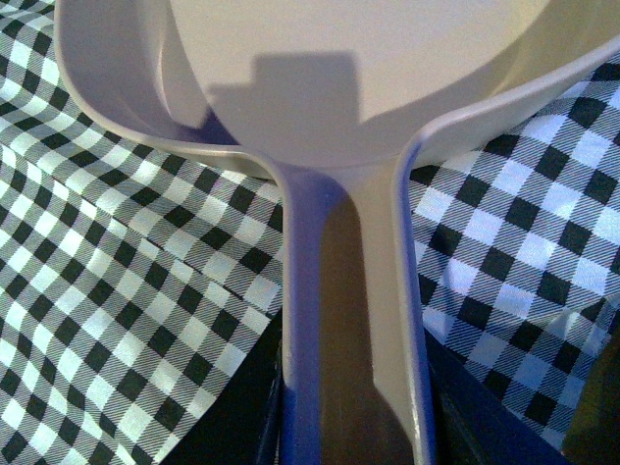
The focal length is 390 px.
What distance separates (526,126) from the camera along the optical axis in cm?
14.1

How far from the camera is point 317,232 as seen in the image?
10.0 centimetres

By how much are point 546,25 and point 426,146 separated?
94 millimetres

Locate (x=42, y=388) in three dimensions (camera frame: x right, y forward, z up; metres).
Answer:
(-0.118, 0.170, -0.069)

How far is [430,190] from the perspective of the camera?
0.147 m

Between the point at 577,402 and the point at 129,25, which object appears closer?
the point at 577,402

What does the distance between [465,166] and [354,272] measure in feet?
0.249

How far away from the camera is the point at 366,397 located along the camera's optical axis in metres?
0.082

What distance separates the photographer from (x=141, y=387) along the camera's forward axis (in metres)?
0.154

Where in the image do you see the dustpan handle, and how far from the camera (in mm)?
[344, 321], 90 mm

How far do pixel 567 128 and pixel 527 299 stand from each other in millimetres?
63

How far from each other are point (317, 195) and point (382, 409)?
5.4cm

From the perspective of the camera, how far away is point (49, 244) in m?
0.185

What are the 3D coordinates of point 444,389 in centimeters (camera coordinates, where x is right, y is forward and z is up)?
(2.7, 7.6, -3.1)

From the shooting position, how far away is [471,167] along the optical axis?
0.472 feet

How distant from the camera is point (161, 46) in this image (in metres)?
0.187

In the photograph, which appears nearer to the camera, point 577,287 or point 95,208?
point 577,287
